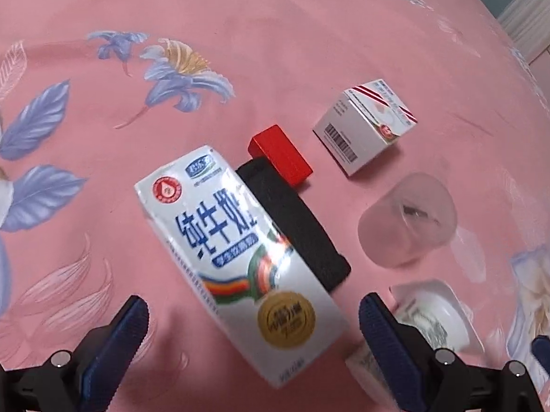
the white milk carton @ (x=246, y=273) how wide 4.9 cm
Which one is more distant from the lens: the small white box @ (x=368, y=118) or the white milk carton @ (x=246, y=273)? The small white box
